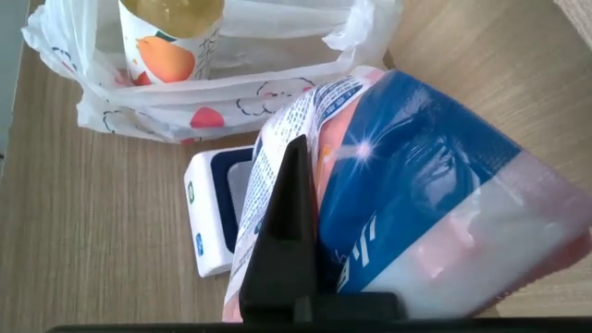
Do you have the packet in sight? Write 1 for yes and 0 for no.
1
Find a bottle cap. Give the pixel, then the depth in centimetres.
Bottle cap not visible.
